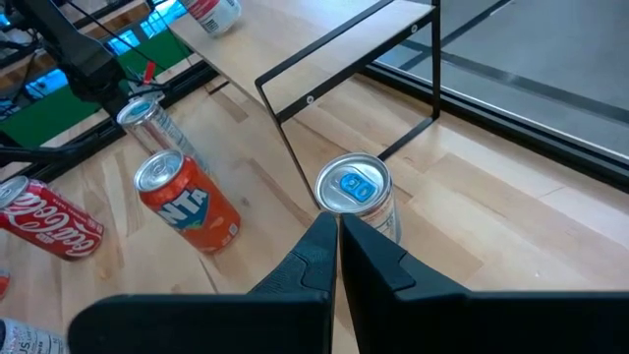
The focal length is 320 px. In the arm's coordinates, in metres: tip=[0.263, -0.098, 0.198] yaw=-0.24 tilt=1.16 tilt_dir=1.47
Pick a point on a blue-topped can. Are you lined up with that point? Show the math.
Blue-topped can: pixel (354, 192)
Going straight down, the gripper lands: below the picture
Error right in the picture ≈ -0.006 m
Error up in the picture ≈ 0.075 m
Picture right, in the arm's axes = (cos(yaw), sin(yaw)) = (cos(-0.24), sin(-0.24)) = (0.971, -0.238)
Picture up, in the arm's axes = (-sin(yaw), cos(yaw)) = (0.238, 0.971)
Move = error right · picture right + error up · picture up = -0.006 · (0.971, -0.238) + 0.075 · (0.238, 0.971) = (0.012, 0.074) m
Goal = tip + move = (0.263, -0.098) + (0.012, 0.074) = (0.275, -0.024) m
Distance to move = √(0.012² + 0.074²) = 0.075 m
Lined up (within 0.02 m)? 0.075 ≥ 0.02, so no
